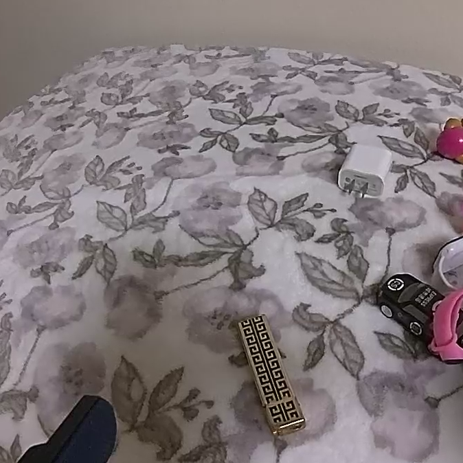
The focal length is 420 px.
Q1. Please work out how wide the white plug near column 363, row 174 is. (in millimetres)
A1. about 41 millimeters

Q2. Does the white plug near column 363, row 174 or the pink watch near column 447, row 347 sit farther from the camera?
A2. the white plug

